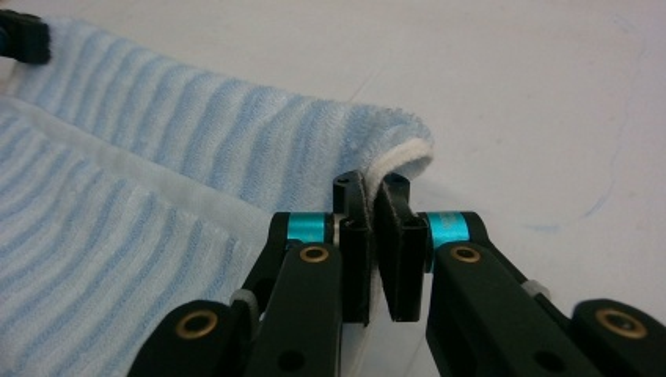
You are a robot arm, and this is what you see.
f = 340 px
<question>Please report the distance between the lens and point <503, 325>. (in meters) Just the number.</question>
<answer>0.052</answer>
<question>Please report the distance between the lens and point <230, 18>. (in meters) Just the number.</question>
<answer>0.288</answer>
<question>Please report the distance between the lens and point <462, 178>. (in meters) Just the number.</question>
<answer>0.161</answer>
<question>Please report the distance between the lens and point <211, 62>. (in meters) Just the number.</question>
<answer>0.251</answer>
